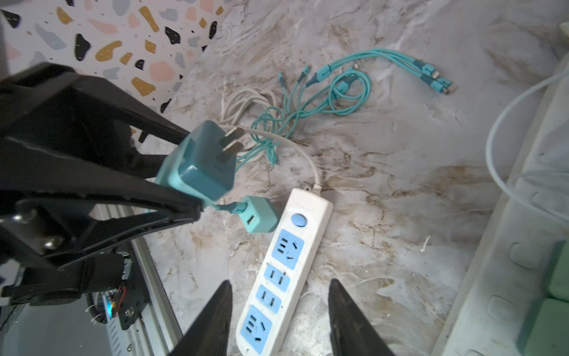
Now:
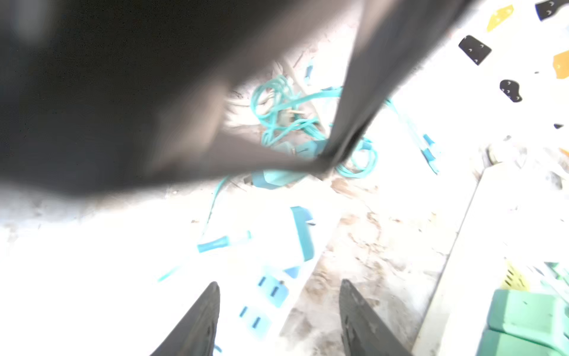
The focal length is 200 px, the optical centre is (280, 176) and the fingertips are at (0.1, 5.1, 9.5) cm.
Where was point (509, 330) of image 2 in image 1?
[554, 293]
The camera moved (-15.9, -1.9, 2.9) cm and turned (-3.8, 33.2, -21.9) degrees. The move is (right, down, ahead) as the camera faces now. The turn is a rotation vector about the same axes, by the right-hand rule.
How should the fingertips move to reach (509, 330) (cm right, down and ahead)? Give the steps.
Same point in image 1: (554, 293)
Lens distortion: small
With the camera's turn undone = (554, 293) rotated by (3.8, -33.2, 21.9) degrees = (320, 283)
Disparity in x = 320 - 509 = -189 px
Pixels from centre = 320 - 280 = 40 px
Depth = (focal length · move right - pixels from centre · move ahead) / disparity = (200 · (-15.9) - 40 · 2.9) / (-189) = (-3180 - 116) / (-189) = -3296 / (-189) = 17.4 cm
Right of the camera ≈ 20.1 cm
Down from the camera ≈ 12.5 cm
Offset = (right, down, depth) - fingertips = (20.1, 12.5, 17.4) - (0.1, 5.1, 9.5) = (20.0, 7.4, 7.9) cm
Would the fingertips close on that exact spot? no
